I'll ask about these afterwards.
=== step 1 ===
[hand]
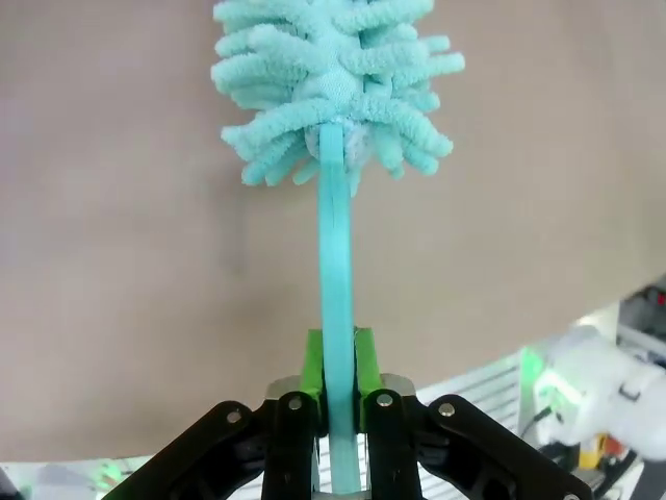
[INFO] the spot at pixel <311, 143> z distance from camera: 12.1 centimeters
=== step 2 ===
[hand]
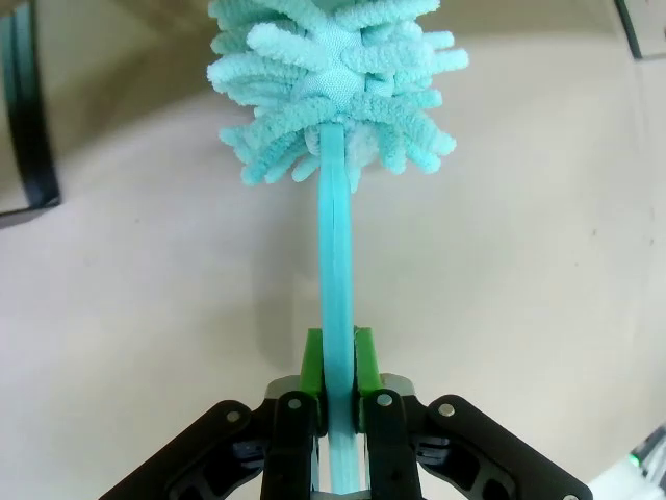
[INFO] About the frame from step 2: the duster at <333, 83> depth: 10.9 centimeters
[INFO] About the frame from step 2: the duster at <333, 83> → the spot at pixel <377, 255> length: 9.3 centimeters
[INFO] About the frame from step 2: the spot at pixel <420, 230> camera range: 18.7 centimeters
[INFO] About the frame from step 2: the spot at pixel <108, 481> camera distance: 16.5 centimeters
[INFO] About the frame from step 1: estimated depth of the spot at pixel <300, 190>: 24.7 centimeters
